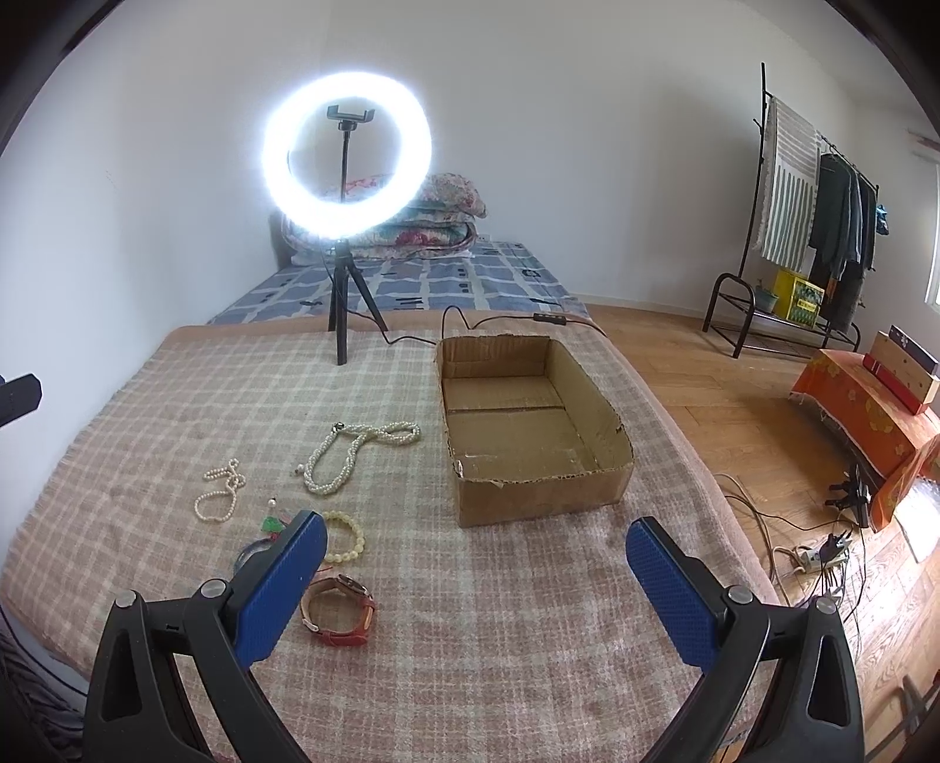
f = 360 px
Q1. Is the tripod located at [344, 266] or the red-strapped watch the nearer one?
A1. red-strapped watch

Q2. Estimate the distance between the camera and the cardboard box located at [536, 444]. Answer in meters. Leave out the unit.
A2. 0.408

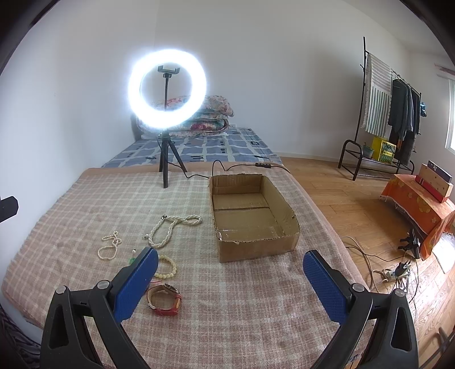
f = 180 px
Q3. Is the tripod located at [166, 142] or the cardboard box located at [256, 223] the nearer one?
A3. cardboard box

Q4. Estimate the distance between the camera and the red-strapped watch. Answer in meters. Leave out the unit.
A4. 0.260

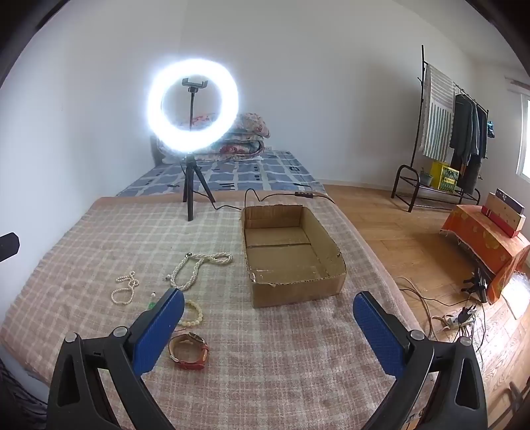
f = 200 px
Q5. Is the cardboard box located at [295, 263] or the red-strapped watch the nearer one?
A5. red-strapped watch

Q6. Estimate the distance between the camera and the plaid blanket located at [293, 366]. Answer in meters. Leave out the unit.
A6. 0.242

